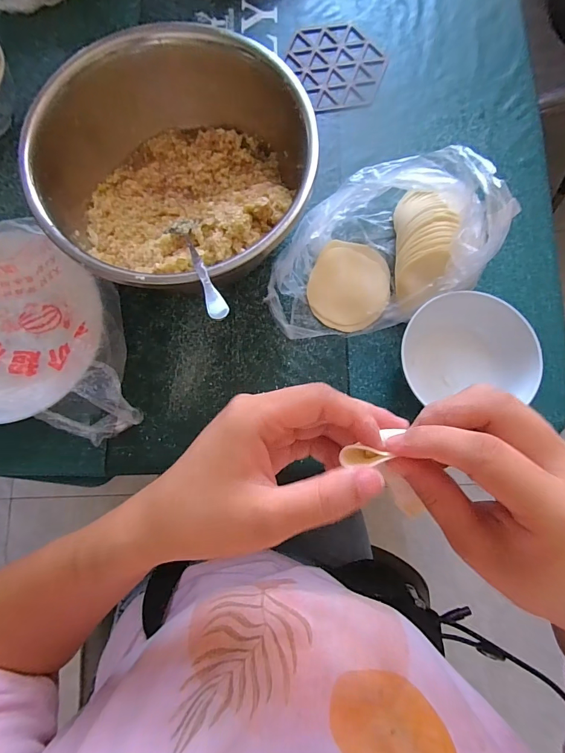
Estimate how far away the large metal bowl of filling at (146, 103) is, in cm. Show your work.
Edge pixels: (18, 156), (319, 156)
True size ≈ 30.5 cm
Size in pixels = 319 − 18 = 301 px
Focal length ≈ 370 px
Distance = focal length × true size / size in pixels = 370 × 30.5 / 301 = 37.5 cm
